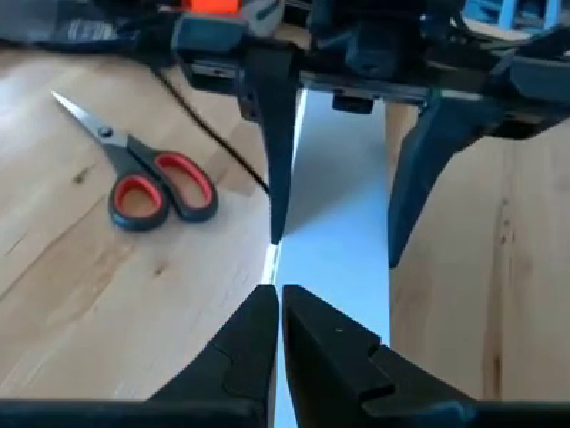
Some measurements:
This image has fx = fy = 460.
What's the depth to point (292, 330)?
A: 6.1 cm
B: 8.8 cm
B

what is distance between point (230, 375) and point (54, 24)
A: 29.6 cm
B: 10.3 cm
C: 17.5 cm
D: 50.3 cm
D

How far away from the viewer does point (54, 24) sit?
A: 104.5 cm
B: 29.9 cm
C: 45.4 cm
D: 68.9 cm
C

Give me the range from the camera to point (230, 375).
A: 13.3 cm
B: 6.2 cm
B

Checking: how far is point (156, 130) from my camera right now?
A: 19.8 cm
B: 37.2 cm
B

